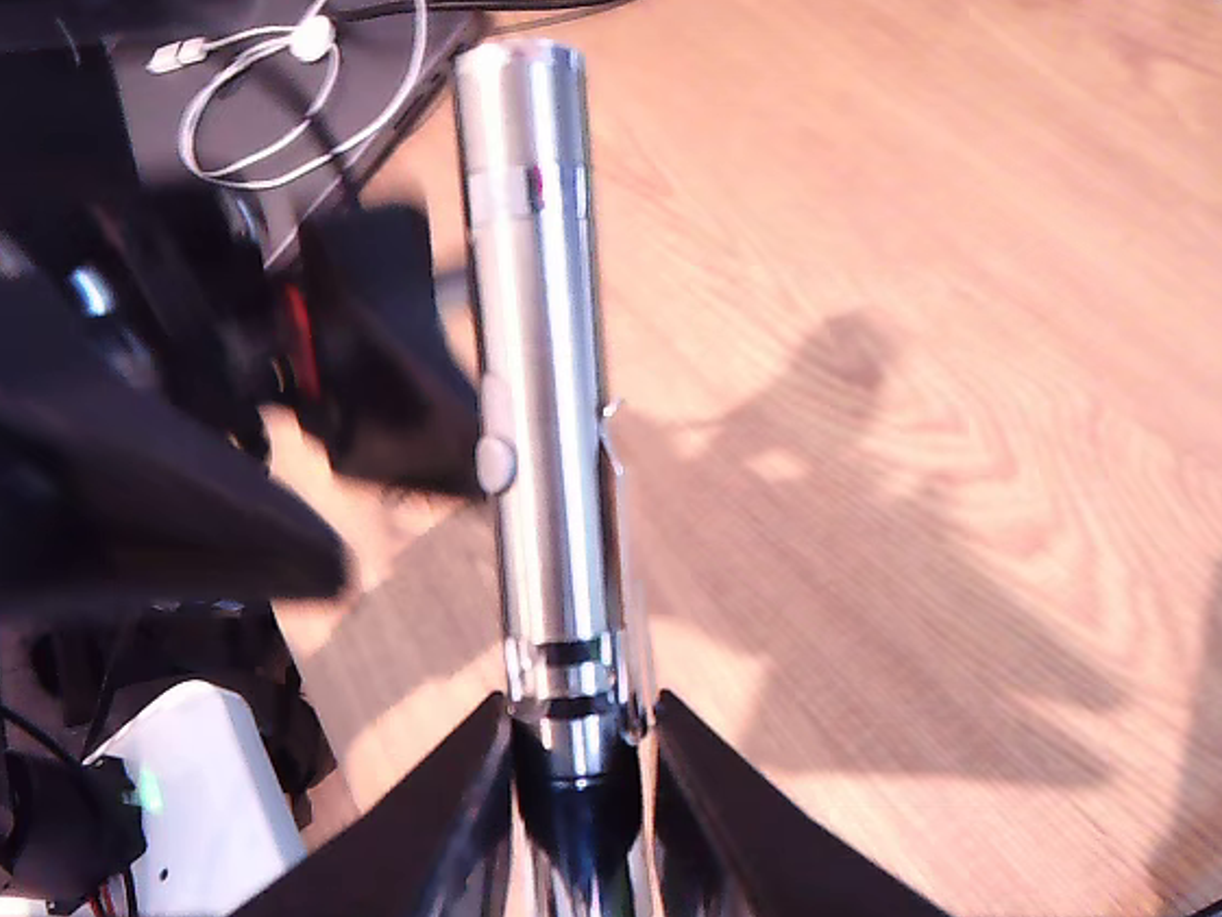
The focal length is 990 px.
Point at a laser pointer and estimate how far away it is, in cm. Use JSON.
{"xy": [541, 401], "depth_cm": 11.5}
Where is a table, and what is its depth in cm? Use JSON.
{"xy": [942, 314], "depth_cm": 39.6}
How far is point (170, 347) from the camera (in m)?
0.193
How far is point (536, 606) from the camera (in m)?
0.119
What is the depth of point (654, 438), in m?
0.434
